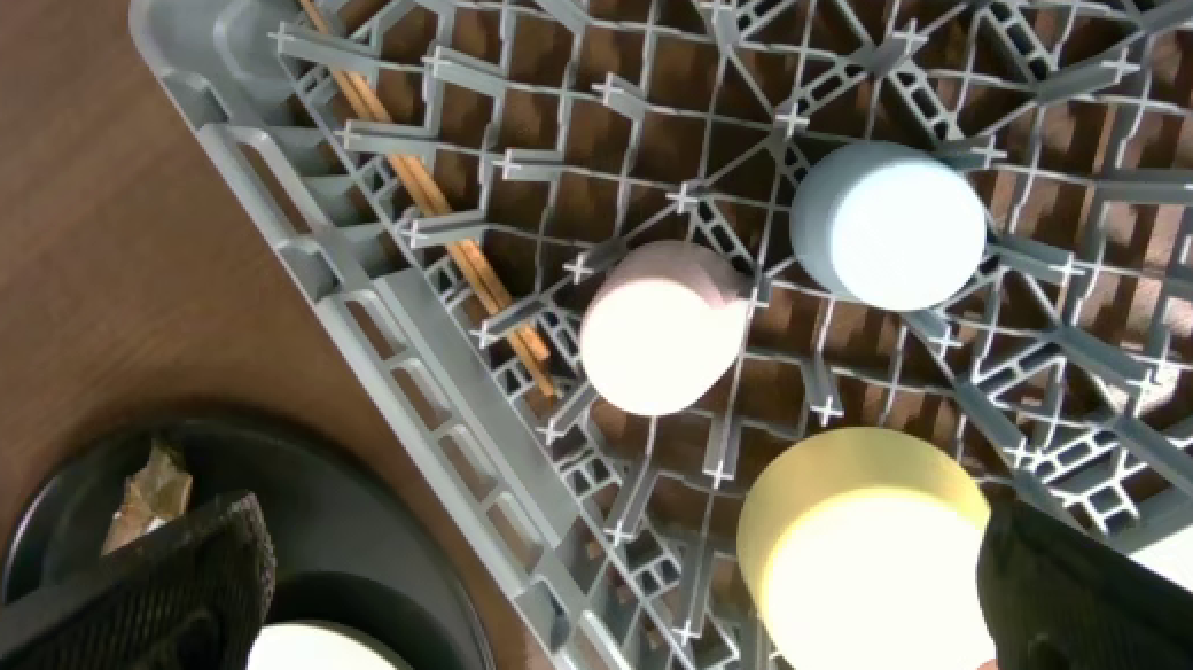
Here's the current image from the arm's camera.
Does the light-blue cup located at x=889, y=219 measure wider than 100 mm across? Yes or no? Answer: No.
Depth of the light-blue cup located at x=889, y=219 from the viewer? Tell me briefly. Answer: About 276 mm from the camera.
